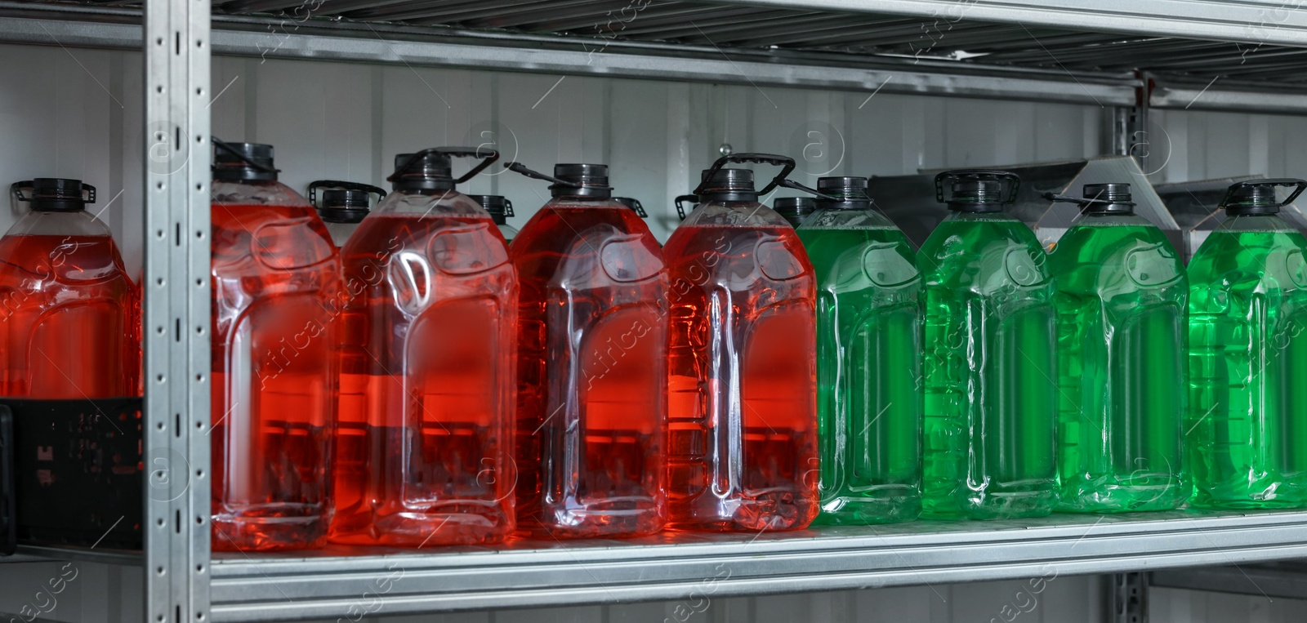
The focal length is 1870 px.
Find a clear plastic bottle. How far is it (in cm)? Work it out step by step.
Position in the image: (268, 355)
Edge pixels: (265, 148), (276, 548)
Size in the image = sqrt((276 - 265)**2 + (548 - 148)**2) = 400 px
True size ~ 30.2 cm
Depth = focal length * true size / size in the image = 1870 * 30.2 / 400 = 141.2 cm
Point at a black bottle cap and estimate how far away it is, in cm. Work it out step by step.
Position in the image: (977, 189)
Edge pixels: (934, 189), (1017, 189)
Size in the image = 1017 - 934 = 83 px
True size ~ 7.2 cm
Depth = focal length * true size / size in the image = 1870 * 7.2 / 83 = 162.2 cm
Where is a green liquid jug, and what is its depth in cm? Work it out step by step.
Position in the image: (987, 358)
Edge pixels: (982, 172), (992, 518)
Size in the image = sqrt((992 - 982)**2 + (518 - 172)**2) = 346 px
True size ~ 30.0 cm
Depth = focal length * true size / size in the image = 1870 * 30.0 / 346 = 162.1 cm
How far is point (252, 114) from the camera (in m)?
1.733
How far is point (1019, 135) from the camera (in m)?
2.065
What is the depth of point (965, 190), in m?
1.627
